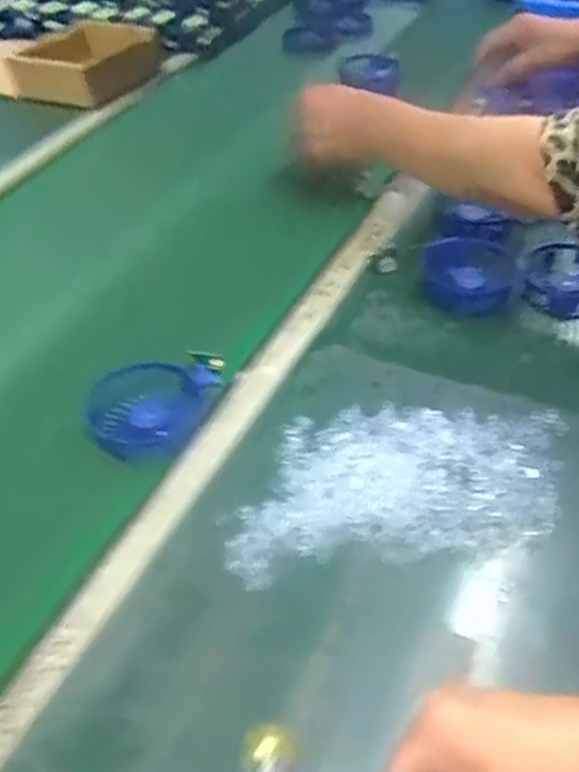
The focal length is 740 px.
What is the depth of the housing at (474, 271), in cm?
71.4
